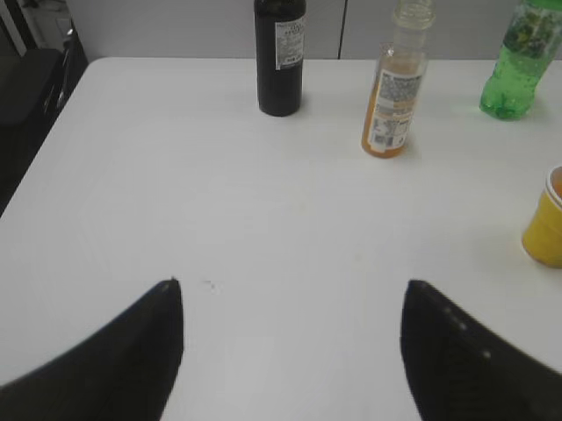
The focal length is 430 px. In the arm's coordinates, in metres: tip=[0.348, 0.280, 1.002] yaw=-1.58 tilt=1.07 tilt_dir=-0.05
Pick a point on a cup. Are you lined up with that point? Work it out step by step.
Cup: at (543, 234)
Spot straight below the gripper: below the picture
Gap right in the picture ~ 0.251 m
Gap up in the picture ~ 0.182 m
Picture right, in the arm's axes = (cos(yaw), sin(yaw)) = (cos(-1.58), sin(-1.58)) = (-0.009, -1.000)
Picture up, in the arm's axes = (-sin(yaw), cos(yaw)) = (1.000, -0.009)
Move = gap right * picture right + gap up * picture up = 0.251 * (-0.009, -1.000) + 0.182 * (1.000, -0.009) = (0.180, -0.253) m
Target = tip + move = (0.348, 0.280) + (0.180, -0.253) = (0.528, 0.027) m
Length of the move = sqrt(0.180**2 + (-0.253)**2) = 0.310 m
Lined up (within 0.02 m)? 0.310 >= 0.02, so no
